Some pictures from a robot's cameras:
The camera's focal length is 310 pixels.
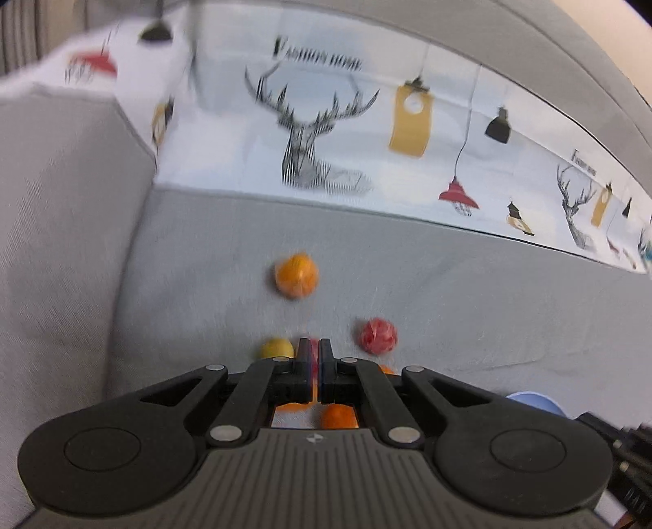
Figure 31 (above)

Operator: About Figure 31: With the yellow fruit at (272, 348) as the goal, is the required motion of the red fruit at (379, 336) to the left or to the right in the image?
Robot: left
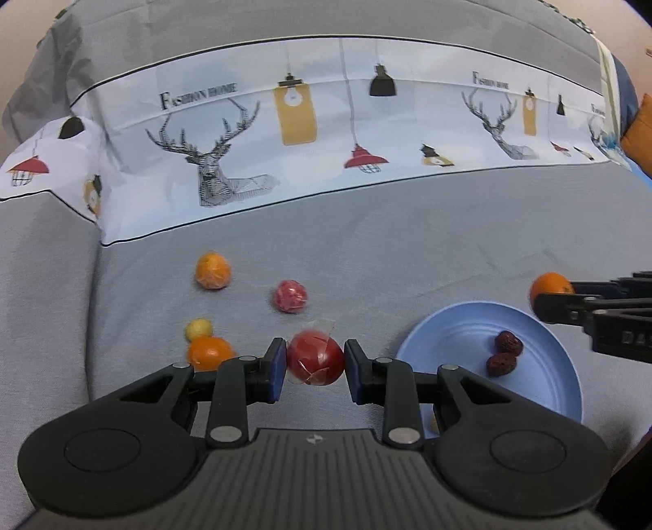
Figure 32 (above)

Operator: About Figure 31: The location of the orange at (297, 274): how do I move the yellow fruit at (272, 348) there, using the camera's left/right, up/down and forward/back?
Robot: right 1.7 centimetres, up 5.6 centimetres, forward 3.1 centimetres
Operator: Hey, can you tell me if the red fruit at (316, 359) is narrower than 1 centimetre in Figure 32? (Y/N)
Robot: N
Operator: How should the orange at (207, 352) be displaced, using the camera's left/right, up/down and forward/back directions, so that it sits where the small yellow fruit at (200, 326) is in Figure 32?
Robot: left 1.5 centimetres, up 1.8 centimetres, forward 2.3 centimetres
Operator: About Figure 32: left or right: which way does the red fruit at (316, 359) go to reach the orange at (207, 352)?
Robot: left
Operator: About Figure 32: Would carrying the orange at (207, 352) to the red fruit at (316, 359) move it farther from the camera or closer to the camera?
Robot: closer
